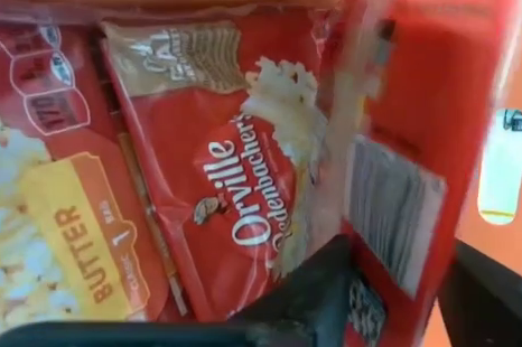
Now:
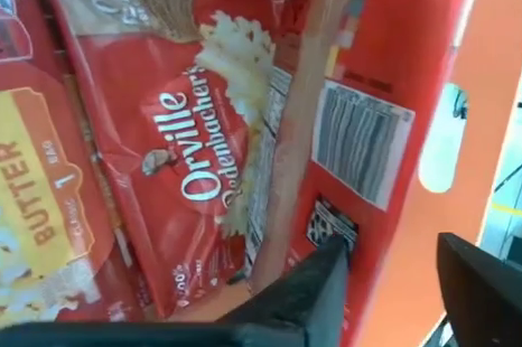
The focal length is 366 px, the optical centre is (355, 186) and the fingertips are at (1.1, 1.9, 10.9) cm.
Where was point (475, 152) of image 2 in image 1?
out of view
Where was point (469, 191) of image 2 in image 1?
out of view
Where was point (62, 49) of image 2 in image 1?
[116, 110]
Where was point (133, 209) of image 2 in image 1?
[186, 258]
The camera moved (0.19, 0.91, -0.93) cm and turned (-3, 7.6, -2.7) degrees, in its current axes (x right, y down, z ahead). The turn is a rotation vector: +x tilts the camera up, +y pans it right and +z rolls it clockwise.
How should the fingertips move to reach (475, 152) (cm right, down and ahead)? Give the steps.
Match in image 1: out of view, so can't triangulate
Depth by eye ~ 18.5 cm
Right of the camera = (x - centre x) * depth / focal length = (475 - 355) * 18.5 / 366 = 6.1 cm
Down from the camera = (y - centre y) * depth / focal length = (152 - 186) * 18.5 / 366 = -1.7 cm
Offset = (right, down, depth) - fingertips = (6.1, -1.7, 18.5) - (1.1, 1.9, 10.9) = (5.0, -3.6, 7.6) cm
Would closing now pinch that exact spot? no
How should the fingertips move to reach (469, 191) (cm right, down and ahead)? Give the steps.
Match in image 1: out of view, so can't triangulate
Depth by eye ~ 19.3 cm
Right of the camera = (x - centre x) * depth / focal length = (469 - 355) * 19.3 / 366 = 6.0 cm
Down from the camera = (y - centre y) * depth / focal length = (191 - 186) * 19.3 / 366 = 0.3 cm
Offset = (right, down, depth) - fingertips = (6.0, 0.3, 19.3) - (1.1, 1.9, 10.9) = (4.9, -1.6, 8.4) cm
Would closing now pinch that exact spot? no
